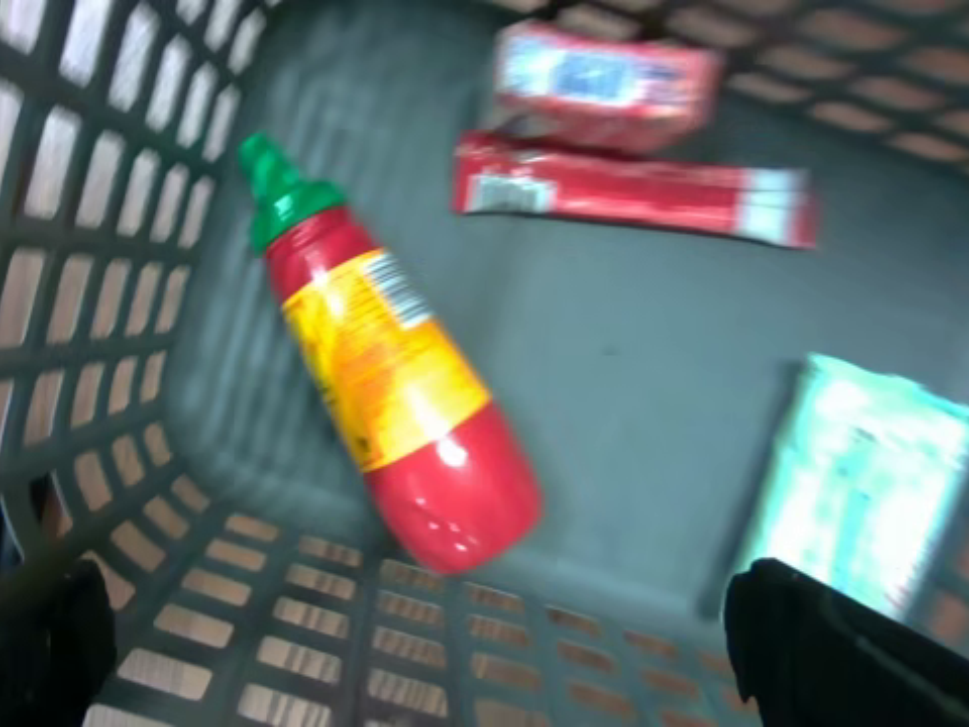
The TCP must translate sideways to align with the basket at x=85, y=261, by 10.1cm to the left.
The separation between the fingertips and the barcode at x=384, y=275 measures 16.2cm.
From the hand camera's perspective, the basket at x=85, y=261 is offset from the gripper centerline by 1.5cm up.
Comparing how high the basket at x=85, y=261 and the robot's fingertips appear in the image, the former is higher.
